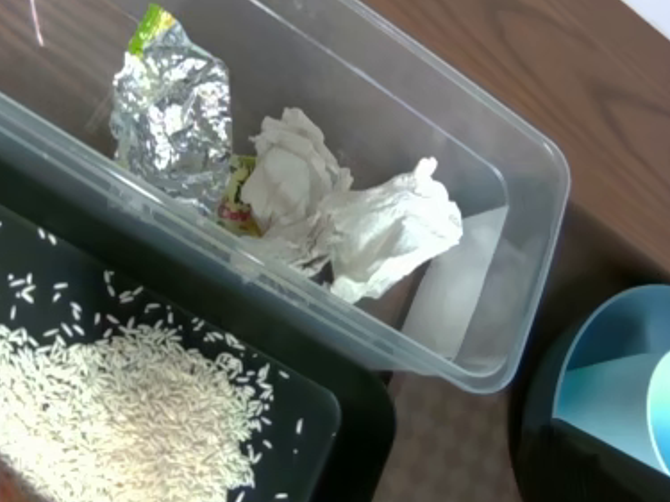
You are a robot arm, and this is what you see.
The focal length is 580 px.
If the photo were rotated 180 degrees, which side of the light-blue cup would the foil wrapper be on, left or right?
A. right
B. left
=> A. right
If a wiper moved rightward across the whole photo, which would it pass later, the foil wrapper or the light-blue cup?
A. the light-blue cup
B. the foil wrapper
=> A. the light-blue cup
